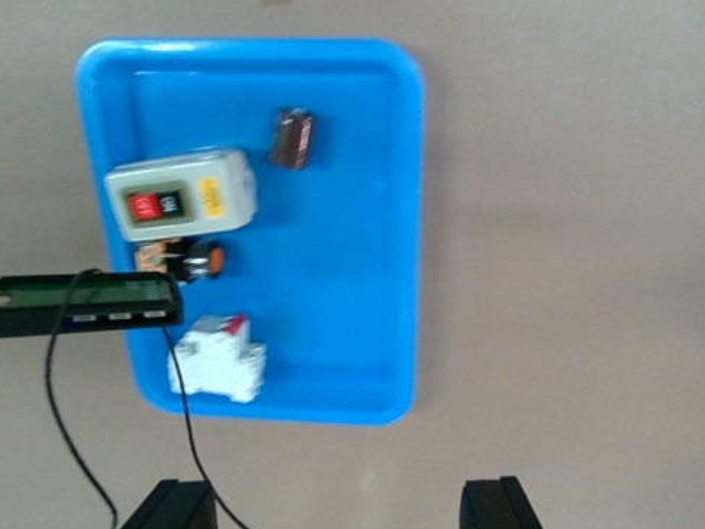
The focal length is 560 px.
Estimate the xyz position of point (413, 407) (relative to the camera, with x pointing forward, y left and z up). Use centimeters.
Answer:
(54.0, -6.0, -14.1)

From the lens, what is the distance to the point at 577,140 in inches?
17.02

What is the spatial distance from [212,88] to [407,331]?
255mm

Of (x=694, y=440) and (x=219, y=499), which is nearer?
(x=694, y=440)

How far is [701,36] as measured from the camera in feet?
1.298

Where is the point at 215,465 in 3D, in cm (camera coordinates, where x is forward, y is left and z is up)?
(59.8, 14.9, -21.8)

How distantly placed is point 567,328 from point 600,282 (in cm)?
5.1

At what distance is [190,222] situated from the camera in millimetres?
442

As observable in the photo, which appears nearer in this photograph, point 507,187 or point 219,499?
point 507,187

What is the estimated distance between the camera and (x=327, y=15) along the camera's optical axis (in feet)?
1.391

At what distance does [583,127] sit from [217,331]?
0.349 m

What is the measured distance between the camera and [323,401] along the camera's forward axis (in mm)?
526

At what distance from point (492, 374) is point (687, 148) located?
0.248 m

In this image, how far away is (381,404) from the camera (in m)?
0.514

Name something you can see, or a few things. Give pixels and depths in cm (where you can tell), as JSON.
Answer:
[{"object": "black cable", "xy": [91, 477]}, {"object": "white-grey switch box", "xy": [180, 193], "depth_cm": 43.4}, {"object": "orange-black button", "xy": [190, 256], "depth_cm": 48.0}, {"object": "white breaker", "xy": [219, 365], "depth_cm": 50.5}, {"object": "blue tray", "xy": [370, 233], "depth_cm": 48.0}]

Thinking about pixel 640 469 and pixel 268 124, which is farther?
pixel 640 469

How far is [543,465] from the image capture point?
21.46 inches

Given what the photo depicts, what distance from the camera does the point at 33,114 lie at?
48.2 cm
